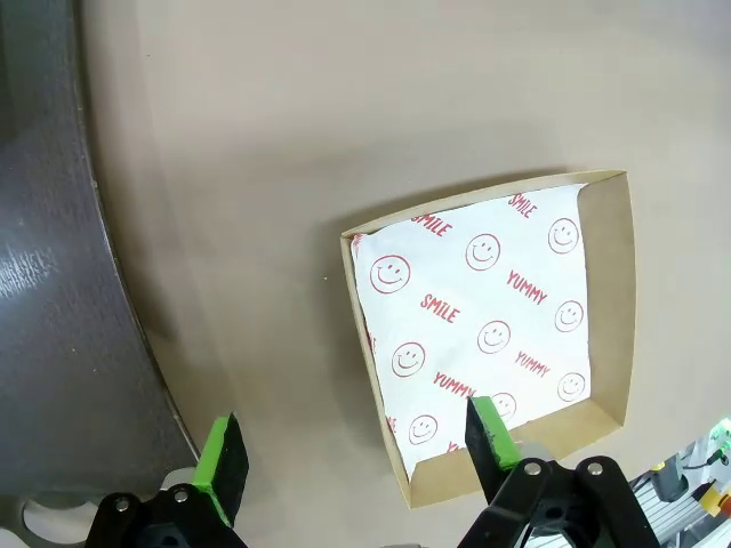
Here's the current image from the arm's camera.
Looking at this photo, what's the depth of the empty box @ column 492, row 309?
7.5 inches

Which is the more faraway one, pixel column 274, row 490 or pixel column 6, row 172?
Pixel column 274, row 490

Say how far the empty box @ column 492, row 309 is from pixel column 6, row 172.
10.0 inches

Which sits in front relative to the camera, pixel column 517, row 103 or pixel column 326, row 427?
Pixel column 517, row 103

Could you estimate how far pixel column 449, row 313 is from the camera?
7.4 inches

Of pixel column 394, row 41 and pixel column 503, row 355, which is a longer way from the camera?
Pixel column 503, row 355

